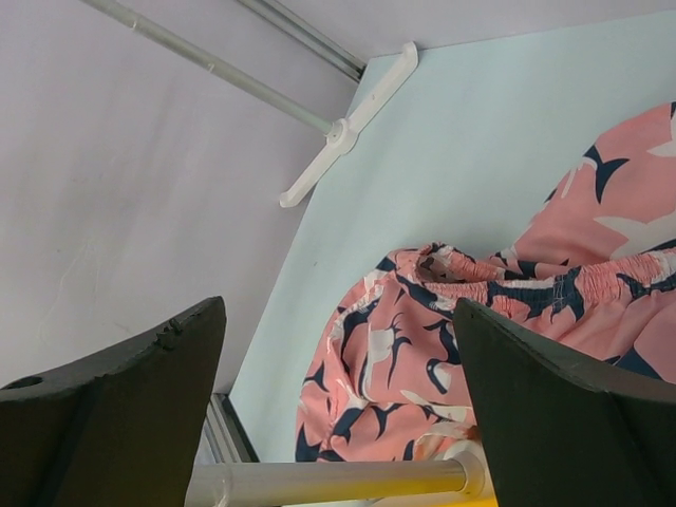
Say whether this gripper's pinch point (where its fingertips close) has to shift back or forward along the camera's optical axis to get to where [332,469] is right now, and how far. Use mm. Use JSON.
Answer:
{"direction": "forward", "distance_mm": 127}

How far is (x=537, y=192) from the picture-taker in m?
0.41

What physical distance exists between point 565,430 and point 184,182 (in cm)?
73.6

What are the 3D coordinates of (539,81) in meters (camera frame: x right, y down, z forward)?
(0.213, -0.190, 0.444)

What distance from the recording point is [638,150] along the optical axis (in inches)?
12.69

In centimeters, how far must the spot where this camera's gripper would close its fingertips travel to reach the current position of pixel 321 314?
50.5

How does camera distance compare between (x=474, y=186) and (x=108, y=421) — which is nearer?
(x=108, y=421)

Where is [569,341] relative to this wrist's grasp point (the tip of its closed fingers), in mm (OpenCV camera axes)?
(158, 42, 134)

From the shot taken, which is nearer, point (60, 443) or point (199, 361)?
point (60, 443)

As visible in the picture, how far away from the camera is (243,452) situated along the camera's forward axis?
2.343ft

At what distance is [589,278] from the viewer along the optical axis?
0.29 m

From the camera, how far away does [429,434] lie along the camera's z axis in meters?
0.39

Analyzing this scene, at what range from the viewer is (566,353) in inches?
3.63

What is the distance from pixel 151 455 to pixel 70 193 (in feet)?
2.24

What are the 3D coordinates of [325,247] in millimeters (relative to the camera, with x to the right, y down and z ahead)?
(-28, -15, 691)

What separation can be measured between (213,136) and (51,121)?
23.6 centimetres

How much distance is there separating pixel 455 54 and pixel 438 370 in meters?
0.45

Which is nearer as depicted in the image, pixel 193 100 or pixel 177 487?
pixel 177 487

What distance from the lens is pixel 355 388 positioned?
1.611 feet

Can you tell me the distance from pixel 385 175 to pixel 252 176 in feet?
0.93

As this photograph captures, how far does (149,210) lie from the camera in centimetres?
70.4

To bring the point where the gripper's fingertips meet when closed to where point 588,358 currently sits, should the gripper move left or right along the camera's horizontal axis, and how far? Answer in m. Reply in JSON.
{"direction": "right", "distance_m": 0.055}

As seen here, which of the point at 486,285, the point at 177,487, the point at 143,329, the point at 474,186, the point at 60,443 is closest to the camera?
the point at 60,443

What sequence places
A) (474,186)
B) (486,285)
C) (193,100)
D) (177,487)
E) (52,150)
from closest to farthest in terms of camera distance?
(177,487) < (486,285) < (474,186) < (52,150) < (193,100)

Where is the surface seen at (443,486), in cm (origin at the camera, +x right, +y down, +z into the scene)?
(8.0, 18.4, 32.8)

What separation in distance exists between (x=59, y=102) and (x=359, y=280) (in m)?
0.51

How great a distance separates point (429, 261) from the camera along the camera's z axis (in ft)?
1.31
